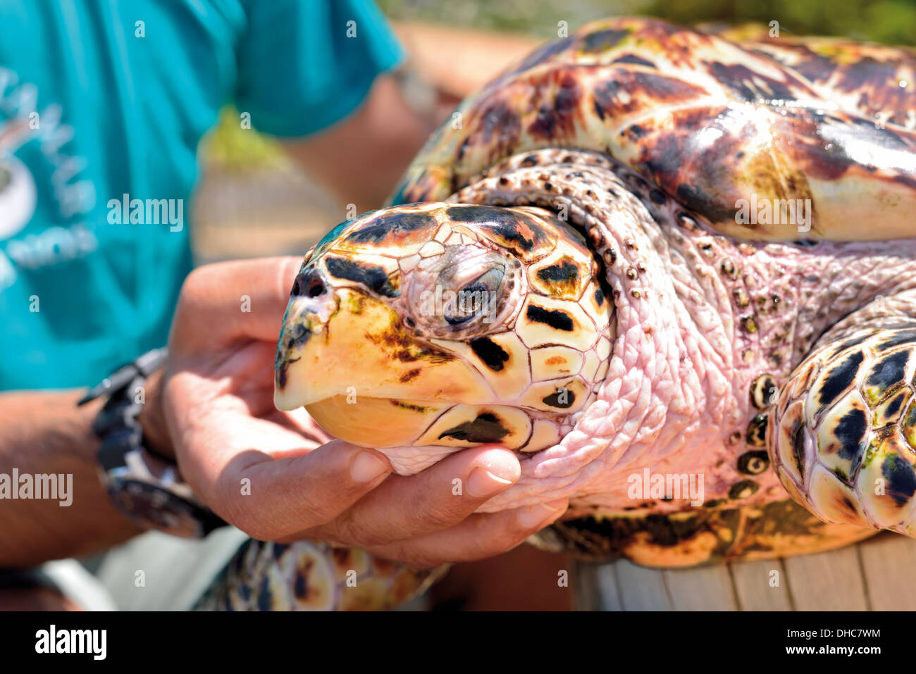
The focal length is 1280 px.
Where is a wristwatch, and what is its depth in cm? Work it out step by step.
Location: (137, 464)
Edge pixels: (110, 377), (172, 534)
Span in the image = √((172 - 110)² + (534 - 377)²) = 169 px
Real span ≈ 6.5 cm
Distance from the camera = focal length × real span / span in the image = 1280 × 6.5 / 169 = 49.2 cm
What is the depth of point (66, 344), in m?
0.680
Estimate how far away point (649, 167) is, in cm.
43.3
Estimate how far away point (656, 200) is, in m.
0.435
